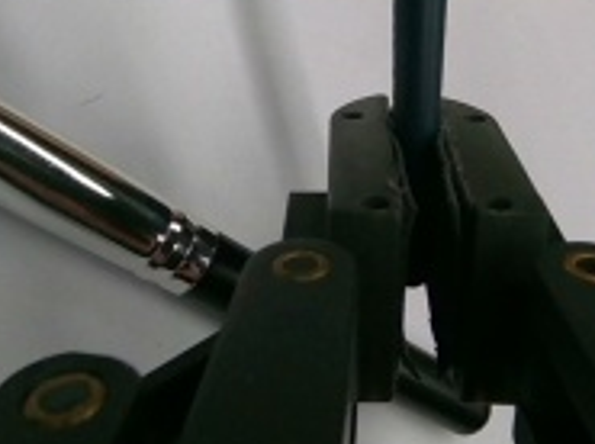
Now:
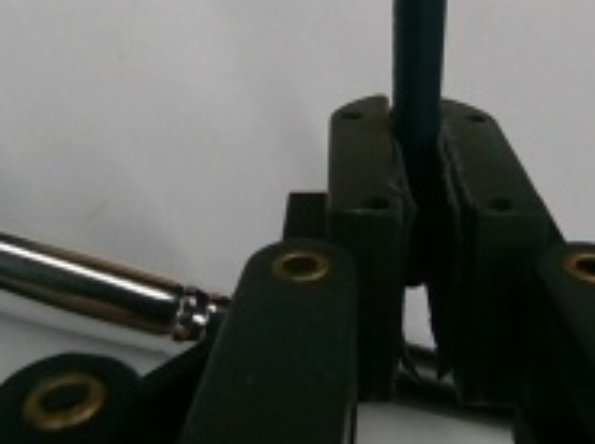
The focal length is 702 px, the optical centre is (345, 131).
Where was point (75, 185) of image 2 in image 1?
[74, 68]
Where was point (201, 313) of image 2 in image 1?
[183, 243]
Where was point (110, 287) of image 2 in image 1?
[97, 193]
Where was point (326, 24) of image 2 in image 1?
out of view
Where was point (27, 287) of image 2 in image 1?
[12, 172]
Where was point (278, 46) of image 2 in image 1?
out of view
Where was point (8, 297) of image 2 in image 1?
out of view
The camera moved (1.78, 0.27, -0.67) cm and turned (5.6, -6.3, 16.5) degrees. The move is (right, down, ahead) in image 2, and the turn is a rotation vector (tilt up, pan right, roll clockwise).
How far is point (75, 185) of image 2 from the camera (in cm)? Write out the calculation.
In image 1: (74, 68)
Lens distortion: small
With the camera's turn undone = (74, 68) rotated by (-5.6, 6.3, -16.5) degrees = (161, 203)
Disparity in x = 161 - 75 = 86 px
Pixels from centre = 161 - 345 = -184 px
Depth = (focal length × move right - pixels from centre × move ahead) / disparity = (702 × 1.78 - (-184) × (-0.67)) / 86 = (1249.56 - 123.28) / 86 = 1126.28 / 86 = 13.1 cm
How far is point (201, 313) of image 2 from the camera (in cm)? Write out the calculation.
In image 1: (183, 243)
Lens distortion: small
With the camera's turn undone = (183, 243) rotated by (-5.6, 6.3, -16.5) degrees = (307, 342)
Disparity in x = 307 - 201 = 106 px
Pixels from centre = 307 - 345 = -38 px
Depth = (focal length × move right - pixels from centre × move ahead) / disparity = (702 × 1.78 - (-38) × (-0.67)) / 106 = (1249.56 - 25.46) / 106 = 1224.1 / 106 = 11.5 cm
